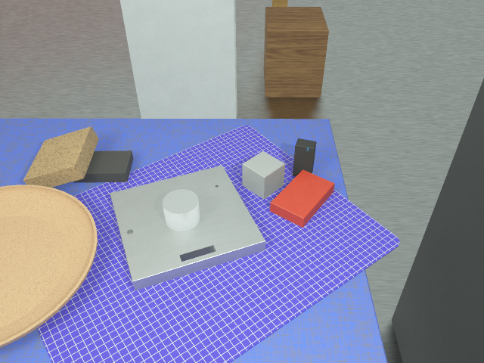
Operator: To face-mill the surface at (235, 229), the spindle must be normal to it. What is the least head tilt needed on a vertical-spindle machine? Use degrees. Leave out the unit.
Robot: 0
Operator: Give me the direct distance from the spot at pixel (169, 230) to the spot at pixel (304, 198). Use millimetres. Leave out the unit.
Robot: 198
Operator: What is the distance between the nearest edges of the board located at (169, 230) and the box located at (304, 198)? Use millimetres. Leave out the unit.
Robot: 36
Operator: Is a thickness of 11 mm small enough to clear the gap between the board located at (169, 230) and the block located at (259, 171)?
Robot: yes
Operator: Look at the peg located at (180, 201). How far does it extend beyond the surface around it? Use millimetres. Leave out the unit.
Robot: 33
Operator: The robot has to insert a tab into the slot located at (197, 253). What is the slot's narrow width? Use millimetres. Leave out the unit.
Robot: 11
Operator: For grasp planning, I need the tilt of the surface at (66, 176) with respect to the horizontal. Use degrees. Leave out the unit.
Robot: 90
